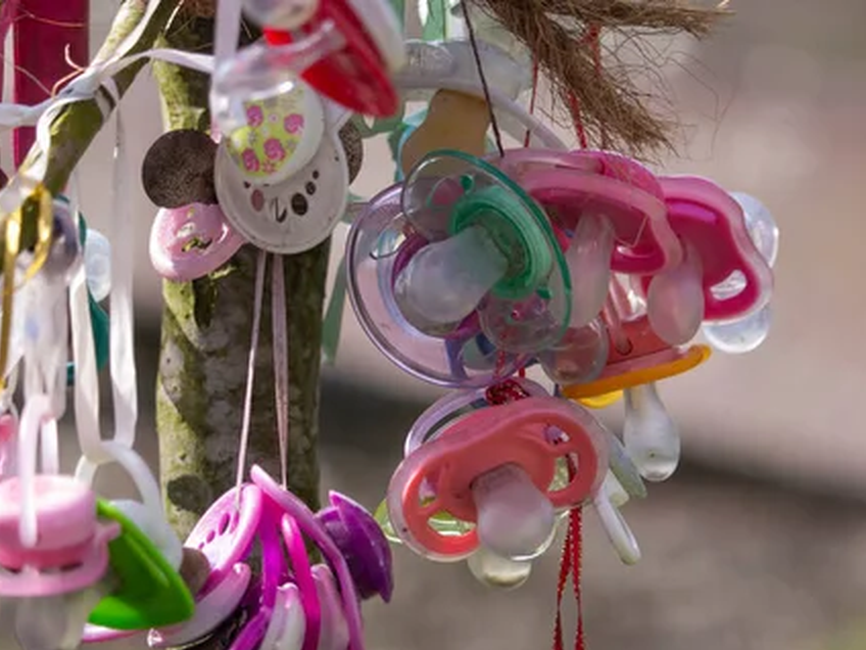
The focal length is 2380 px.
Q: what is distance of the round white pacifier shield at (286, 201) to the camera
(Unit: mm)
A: 523 mm
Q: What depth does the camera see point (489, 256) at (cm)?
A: 49.8 cm
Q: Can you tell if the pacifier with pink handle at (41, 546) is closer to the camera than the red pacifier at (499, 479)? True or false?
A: true
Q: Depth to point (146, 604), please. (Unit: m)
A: 0.461 m
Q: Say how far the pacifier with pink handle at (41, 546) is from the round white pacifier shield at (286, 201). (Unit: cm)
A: 12.2 cm
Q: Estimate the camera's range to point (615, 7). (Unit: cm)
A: 56.0 cm
